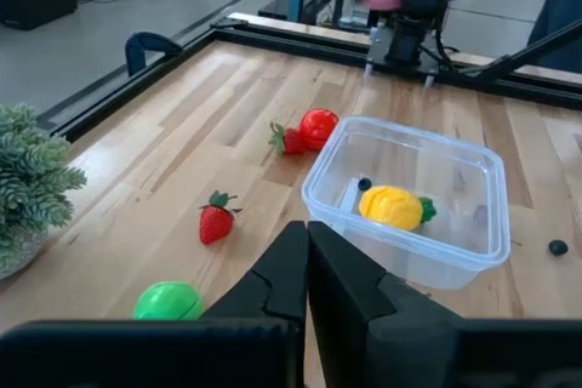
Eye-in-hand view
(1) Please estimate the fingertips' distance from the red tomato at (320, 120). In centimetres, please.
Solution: approx. 38.7 centimetres
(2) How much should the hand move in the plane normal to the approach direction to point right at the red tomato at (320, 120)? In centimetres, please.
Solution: right 4.2 centimetres, then down 4.9 centimetres
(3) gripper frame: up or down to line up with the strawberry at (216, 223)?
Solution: down
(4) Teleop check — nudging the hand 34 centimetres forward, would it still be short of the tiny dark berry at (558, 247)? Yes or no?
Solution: no
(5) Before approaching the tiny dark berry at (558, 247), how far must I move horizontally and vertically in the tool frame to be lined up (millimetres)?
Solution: right 267 millimetres, then down 145 millimetres
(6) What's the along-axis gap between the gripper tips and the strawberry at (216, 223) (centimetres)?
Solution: approx. 23.1 centimetres
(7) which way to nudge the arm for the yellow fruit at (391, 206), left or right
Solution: right
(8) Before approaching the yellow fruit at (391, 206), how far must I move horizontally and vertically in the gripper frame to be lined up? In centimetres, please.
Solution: right 9.7 centimetres, then down 10.1 centimetres
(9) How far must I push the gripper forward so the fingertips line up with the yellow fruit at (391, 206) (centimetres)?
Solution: approx. 24.4 centimetres
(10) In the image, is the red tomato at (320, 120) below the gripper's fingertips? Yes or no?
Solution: no
